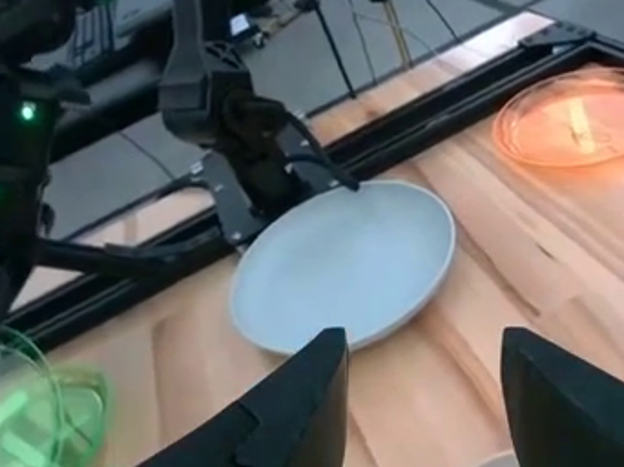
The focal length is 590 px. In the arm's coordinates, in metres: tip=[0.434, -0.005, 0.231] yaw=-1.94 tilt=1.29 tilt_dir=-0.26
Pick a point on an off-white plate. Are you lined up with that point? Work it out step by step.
Off-white plate: pixel (342, 269)
Where the gripper would land if it went straight down: below the picture
Error right in the picture ~ -0.121 m
Error up in the picture ~ 0.308 m
Picture right, in the arm's axes = (cos(yaw), sin(yaw)) = (cos(-1.94), sin(-1.94)) = (-0.361, -0.933)
Picture up, in the arm's axes = (-sin(yaw), cos(yaw)) = (0.933, -0.361)
Move = error right * picture right + error up * picture up = -0.121 * (-0.361, -0.933) + 0.308 * (0.933, -0.361) = (0.331, 0.002) m
Target = tip + move = (0.434, -0.005) + (0.331, 0.002) = (0.765, -0.003) m
Length of the move = sqrt(0.331**2 + 0.002**2) = 0.331 m
Lined up (within 0.02 m)? 0.331 >= 0.02, so no
